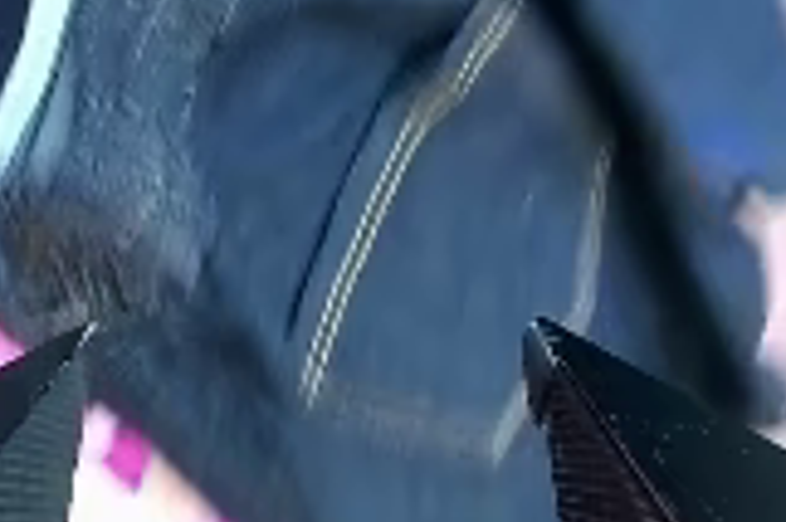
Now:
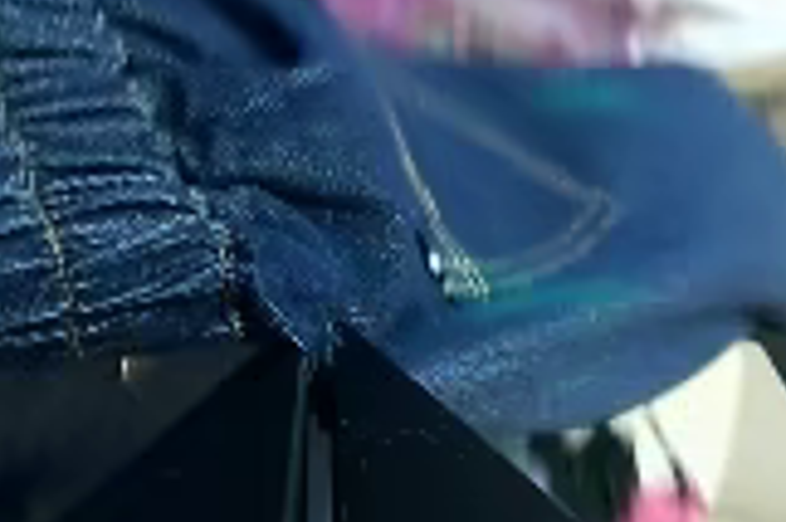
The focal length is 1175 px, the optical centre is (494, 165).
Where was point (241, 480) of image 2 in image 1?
on the gripper
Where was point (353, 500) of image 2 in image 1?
on the gripper
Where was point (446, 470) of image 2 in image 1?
on the gripper
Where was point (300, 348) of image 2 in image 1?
on the gripper
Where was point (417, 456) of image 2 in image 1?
on the gripper
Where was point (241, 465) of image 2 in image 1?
on the gripper
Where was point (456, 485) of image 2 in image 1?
on the gripper
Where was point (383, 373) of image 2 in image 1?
on the gripper
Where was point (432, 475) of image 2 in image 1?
on the gripper
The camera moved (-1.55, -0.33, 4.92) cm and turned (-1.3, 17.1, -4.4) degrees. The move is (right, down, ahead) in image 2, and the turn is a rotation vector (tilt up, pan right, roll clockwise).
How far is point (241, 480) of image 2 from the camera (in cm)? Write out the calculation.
In image 1: it moves with the camera, so can't triangulate
Depth ≈ 11.0 cm
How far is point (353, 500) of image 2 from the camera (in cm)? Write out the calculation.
In image 1: it moves with the camera, so can't triangulate
Depth ≈ 11.0 cm
